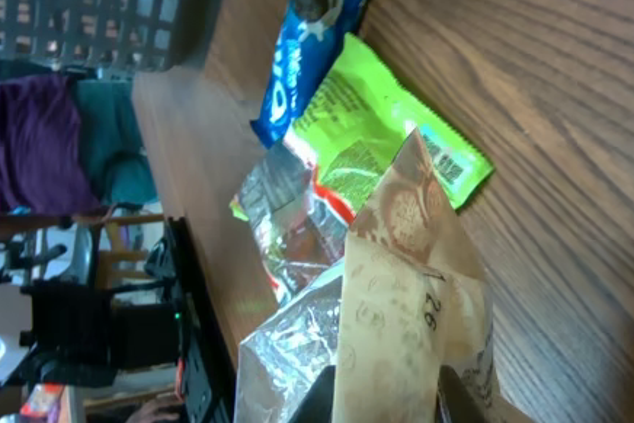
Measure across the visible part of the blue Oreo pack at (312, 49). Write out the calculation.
Physical size ≈ 4.0 cm
Edges: (279, 37), (335, 58)
Apparent size = √((335 − 279)² + (58 − 37)²) = 60 px
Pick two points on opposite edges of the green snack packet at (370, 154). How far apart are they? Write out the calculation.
Physical size ≈ 7.1 cm
Edges: (333, 195), (421, 102)
Apparent size = √((421 − 333)² + (195 − 102)²) = 128 px
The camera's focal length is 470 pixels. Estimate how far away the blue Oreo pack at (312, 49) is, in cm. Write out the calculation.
Depth = focal length × physical size / apparent size = 470 × 4.0 / 60 = 31.3 cm
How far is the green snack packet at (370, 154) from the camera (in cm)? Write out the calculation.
Depth = focal length × physical size / apparent size = 470 × 7.1 / 128 = 26.1 cm
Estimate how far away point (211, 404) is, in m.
0.433
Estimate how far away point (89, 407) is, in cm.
137.7
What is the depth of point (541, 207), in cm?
20.8
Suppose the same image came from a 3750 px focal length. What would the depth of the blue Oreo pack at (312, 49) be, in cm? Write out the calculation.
Depth = focal length × physical size / apparent size = 3750 × 4.0 / 60 = 250.0 cm
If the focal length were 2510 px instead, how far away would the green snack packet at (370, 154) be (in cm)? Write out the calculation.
Depth = focal length × physical size / apparent size = 2510 × 7.1 / 128 = 139.2 cm
